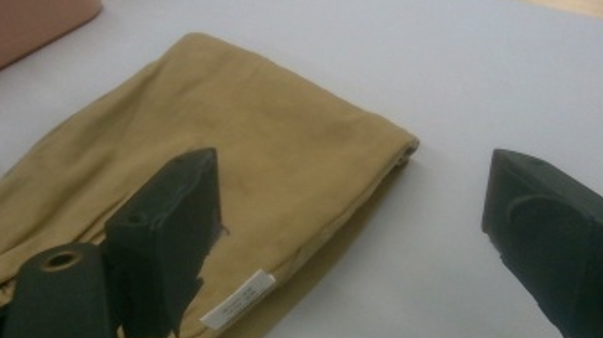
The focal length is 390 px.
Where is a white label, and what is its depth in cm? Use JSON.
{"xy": [260, 283], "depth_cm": 13.4}
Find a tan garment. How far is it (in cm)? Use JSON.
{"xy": [310, 151], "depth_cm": 20.3}
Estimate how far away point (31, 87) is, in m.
0.298
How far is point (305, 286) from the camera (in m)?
0.171
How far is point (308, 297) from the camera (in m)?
0.168
